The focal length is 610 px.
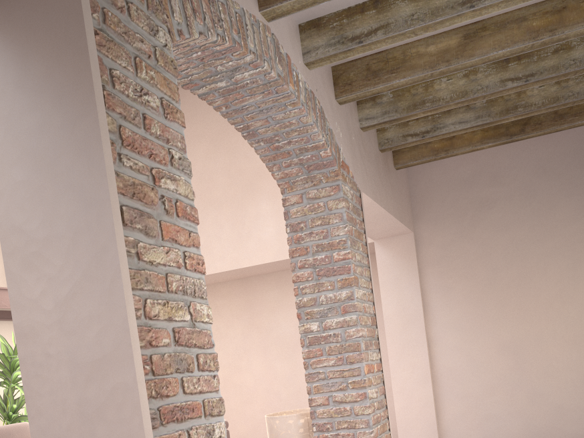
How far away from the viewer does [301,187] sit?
3.89 metres

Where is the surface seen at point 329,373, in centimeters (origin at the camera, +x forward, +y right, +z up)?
(362, 22, -92)

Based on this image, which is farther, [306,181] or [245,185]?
[245,185]

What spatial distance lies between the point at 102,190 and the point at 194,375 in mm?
582

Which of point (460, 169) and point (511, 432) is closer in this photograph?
point (511, 432)

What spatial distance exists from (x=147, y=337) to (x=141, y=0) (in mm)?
1024

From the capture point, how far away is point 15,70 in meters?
1.82

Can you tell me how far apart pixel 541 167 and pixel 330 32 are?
297 cm

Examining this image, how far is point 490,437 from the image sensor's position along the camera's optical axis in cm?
531

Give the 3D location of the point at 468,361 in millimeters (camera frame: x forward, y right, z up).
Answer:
(5516, 1654, -1293)

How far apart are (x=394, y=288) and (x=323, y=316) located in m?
2.27

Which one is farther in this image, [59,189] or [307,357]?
[307,357]

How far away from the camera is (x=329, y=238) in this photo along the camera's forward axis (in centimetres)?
377

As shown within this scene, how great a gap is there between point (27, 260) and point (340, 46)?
2.18m

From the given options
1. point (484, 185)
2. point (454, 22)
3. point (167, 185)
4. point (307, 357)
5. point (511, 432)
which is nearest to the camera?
point (167, 185)

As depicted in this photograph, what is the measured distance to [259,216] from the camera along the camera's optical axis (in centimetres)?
658

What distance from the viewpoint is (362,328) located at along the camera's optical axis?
143 inches

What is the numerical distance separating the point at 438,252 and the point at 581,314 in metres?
1.40

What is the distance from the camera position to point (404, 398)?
5596 millimetres

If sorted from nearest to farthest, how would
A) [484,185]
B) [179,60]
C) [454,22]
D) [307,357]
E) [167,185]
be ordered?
[167,185]
[179,60]
[454,22]
[307,357]
[484,185]

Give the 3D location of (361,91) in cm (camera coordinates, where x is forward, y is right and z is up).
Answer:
(392, 42, 72)

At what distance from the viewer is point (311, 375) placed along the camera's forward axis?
366cm

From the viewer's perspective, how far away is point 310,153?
370 centimetres
